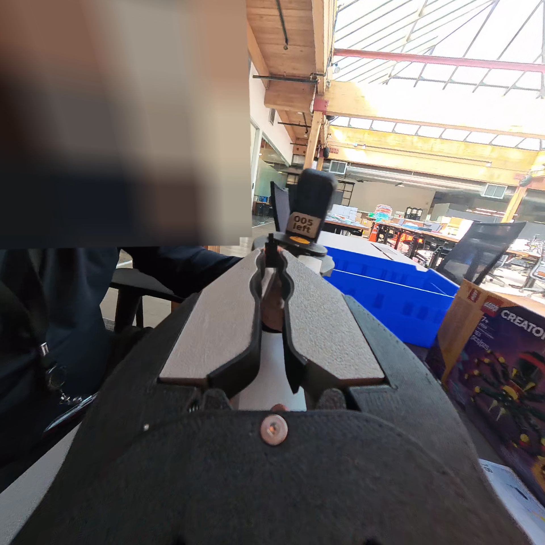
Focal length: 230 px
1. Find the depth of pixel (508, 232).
~1.19 metres.
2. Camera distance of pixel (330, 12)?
~2.98 metres.
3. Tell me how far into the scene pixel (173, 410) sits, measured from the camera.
~0.06 metres.
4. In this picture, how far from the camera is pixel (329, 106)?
~4.54 metres.
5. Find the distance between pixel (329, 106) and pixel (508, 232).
~4.56 metres.
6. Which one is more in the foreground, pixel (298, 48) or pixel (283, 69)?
Pixel (298, 48).
